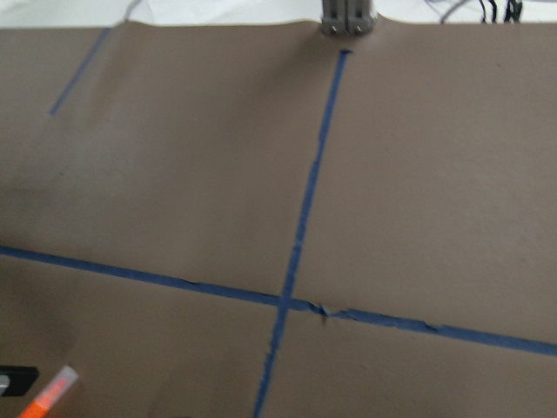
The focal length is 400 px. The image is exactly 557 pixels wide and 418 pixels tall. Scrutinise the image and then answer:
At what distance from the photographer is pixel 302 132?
18.71 inches

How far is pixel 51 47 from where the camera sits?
66.5 cm

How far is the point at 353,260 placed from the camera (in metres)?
0.386

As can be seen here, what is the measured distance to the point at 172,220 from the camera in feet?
1.471

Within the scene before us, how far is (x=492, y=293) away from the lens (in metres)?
0.348

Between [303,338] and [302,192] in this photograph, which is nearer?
[303,338]

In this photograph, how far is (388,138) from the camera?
1.472 feet

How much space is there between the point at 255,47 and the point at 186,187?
238mm

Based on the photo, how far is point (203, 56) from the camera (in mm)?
579

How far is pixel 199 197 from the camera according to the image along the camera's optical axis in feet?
1.501

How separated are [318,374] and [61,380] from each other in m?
0.242

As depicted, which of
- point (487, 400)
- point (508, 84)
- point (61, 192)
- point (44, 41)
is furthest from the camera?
point (44, 41)

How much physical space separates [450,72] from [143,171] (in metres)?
0.388

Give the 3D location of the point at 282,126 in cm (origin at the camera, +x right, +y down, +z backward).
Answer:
(0.3, -9.8, -48.6)

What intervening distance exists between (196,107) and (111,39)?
0.238m

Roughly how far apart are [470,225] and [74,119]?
52.2 centimetres

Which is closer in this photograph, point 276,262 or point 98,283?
point 276,262

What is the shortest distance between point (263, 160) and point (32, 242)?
0.942 feet

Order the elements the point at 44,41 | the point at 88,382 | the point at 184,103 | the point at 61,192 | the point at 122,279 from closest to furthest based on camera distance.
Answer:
1. the point at 88,382
2. the point at 122,279
3. the point at 61,192
4. the point at 184,103
5. the point at 44,41

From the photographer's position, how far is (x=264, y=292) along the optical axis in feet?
1.271

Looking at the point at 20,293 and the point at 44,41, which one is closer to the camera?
the point at 20,293

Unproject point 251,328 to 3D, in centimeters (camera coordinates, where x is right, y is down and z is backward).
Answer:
(-2.6, 11.2, -37.2)

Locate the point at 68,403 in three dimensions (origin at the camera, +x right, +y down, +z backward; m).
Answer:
(-0.195, 0.181, -0.370)
